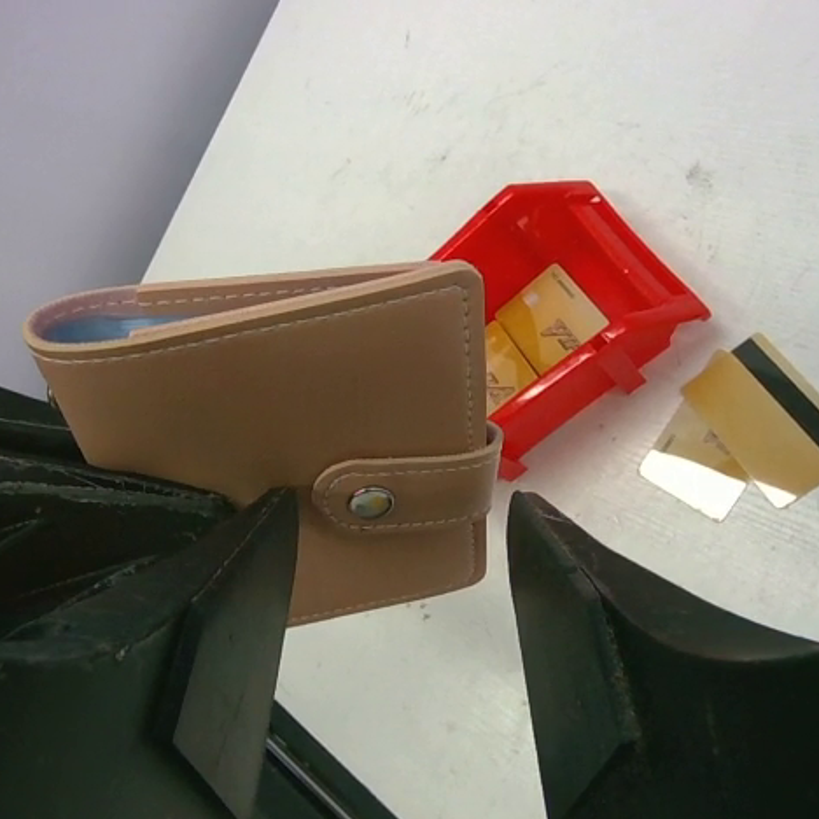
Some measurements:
**Question:** Mirror this picture across its horizontal midline: is the gold credit card located at (790, 438) now right or left of centre? Return JSON.
**Answer:** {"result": "right"}

**Question:** Which side should I shove the gold credit card located at (790, 438) from, right or left, so it slides out of the frame across the closer side edge? Return JSON.
**Answer:** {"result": "left"}

